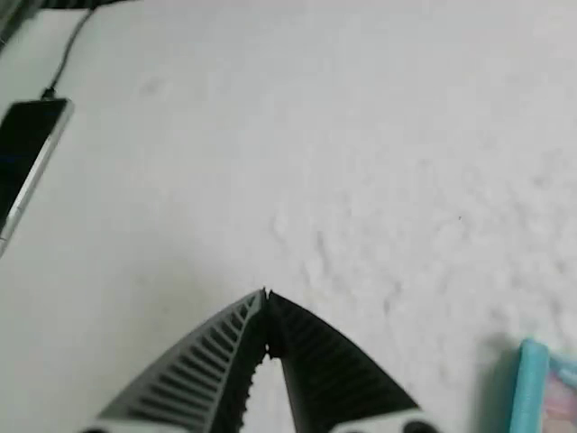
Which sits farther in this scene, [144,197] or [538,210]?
[144,197]

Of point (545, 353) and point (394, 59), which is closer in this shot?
point (545, 353)

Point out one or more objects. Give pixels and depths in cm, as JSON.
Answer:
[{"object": "dark phone", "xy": [22, 161], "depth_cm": 39.6}]

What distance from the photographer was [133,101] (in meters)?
0.404

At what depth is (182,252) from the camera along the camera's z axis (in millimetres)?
302

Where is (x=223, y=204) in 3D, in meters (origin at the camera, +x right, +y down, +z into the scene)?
(-0.050, -0.010, 0.313)

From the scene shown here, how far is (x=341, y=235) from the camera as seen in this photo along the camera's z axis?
27.2 centimetres

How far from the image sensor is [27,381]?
0.948ft

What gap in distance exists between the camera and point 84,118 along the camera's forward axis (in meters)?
0.414

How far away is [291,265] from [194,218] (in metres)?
0.091

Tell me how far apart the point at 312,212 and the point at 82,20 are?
0.425 metres

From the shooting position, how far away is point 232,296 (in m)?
0.274

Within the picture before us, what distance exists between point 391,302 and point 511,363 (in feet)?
0.220

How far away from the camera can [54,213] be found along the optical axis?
36.2 cm

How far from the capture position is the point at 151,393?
0.285 ft

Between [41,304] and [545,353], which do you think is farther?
[41,304]

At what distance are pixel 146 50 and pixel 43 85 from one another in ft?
0.430

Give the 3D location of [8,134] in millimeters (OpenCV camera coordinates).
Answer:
(-290, -85, 423)
